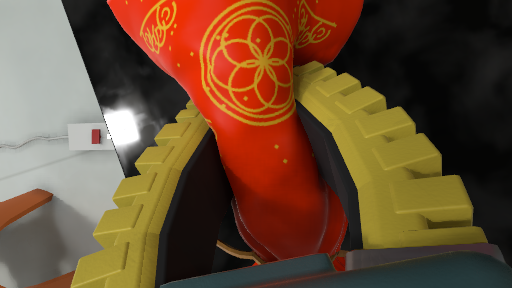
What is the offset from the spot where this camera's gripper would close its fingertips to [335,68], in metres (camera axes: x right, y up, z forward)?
(0.056, 0.044, 0.123)

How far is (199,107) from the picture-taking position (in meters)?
0.11

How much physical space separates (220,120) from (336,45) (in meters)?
0.06

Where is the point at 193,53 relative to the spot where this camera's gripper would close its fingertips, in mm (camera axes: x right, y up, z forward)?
(-21, 14, -37)

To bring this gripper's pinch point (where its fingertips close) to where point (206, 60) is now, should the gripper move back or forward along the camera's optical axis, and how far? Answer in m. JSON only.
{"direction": "back", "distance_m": 0.038}

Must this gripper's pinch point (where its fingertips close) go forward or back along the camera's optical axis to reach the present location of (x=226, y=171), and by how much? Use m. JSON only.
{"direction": "back", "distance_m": 0.025}

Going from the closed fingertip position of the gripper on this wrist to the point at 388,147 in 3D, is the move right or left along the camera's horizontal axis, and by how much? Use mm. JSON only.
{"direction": "right", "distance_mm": 27}

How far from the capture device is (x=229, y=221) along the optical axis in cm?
28.6

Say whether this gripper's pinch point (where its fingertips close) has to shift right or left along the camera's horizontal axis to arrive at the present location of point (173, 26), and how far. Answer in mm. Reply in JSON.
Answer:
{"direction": "left", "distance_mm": 28}

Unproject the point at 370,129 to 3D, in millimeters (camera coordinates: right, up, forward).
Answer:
(28, 4, 87)

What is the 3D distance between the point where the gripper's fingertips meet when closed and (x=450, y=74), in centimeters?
17.8

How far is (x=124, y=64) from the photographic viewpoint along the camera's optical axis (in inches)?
11.47

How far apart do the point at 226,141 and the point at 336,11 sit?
6.9 cm

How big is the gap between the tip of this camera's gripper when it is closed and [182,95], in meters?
0.16

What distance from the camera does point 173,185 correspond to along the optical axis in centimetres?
9.8

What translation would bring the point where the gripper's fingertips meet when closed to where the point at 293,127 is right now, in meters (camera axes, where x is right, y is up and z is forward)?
(0.009, -0.007, -0.031)

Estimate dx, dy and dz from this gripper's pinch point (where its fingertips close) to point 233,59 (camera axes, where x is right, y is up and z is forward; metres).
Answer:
(-0.009, 0.012, -0.040)

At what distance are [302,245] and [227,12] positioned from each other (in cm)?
8.2

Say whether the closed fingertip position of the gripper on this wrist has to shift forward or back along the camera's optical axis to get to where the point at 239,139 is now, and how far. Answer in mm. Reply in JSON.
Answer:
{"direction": "back", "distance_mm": 35}

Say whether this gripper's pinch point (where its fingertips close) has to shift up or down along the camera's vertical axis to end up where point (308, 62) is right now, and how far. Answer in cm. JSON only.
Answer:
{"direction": "up", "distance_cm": 1.9}
